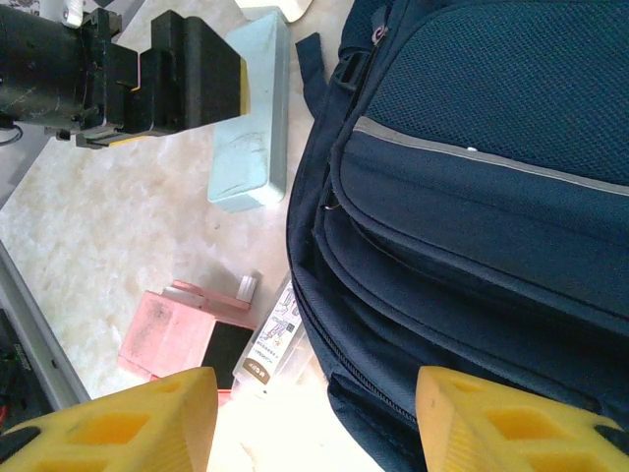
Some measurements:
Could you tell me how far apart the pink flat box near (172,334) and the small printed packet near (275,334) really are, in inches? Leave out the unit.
2.7
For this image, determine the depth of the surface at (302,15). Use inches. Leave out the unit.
15.1
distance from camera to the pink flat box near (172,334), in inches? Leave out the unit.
10.2
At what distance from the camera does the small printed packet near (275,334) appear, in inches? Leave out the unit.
10.4
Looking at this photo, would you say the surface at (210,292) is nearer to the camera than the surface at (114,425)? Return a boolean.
false
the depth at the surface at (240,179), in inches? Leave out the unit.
12.5
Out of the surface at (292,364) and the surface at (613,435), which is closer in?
surface at (613,435)
